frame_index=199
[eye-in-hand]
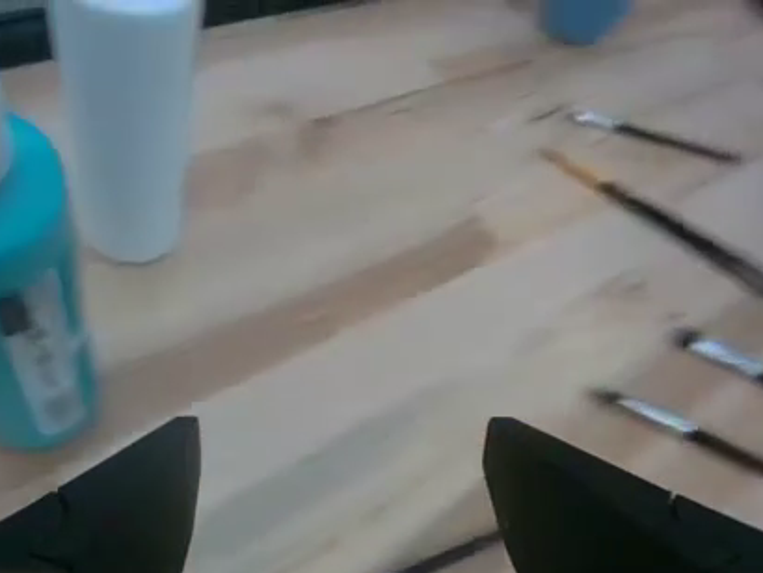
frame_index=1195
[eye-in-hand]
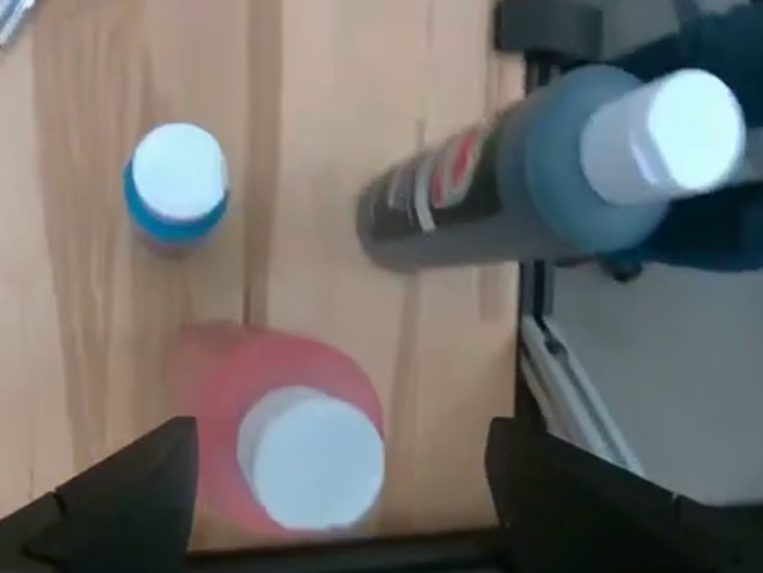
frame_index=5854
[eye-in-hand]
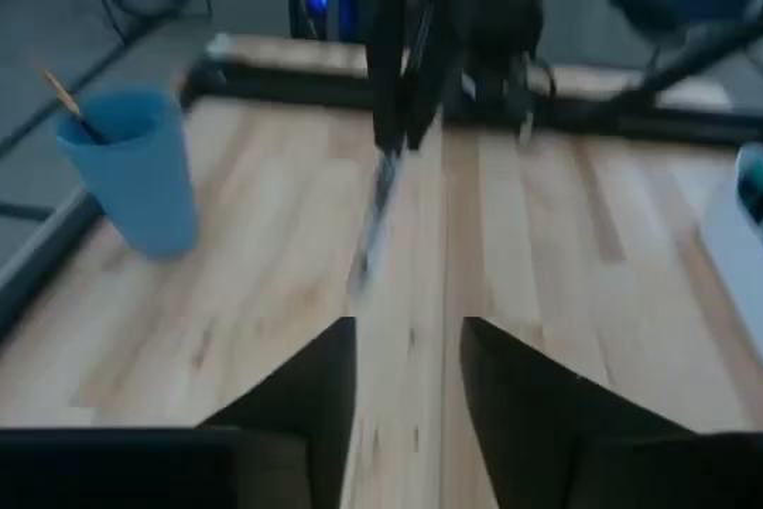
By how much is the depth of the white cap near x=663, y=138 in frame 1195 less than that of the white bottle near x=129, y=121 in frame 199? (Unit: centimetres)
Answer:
8.2 cm
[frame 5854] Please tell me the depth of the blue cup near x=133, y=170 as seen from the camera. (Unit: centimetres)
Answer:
Approx. 31.6 cm
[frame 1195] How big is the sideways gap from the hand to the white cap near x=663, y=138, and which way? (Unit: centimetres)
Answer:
Right by 7.2 cm
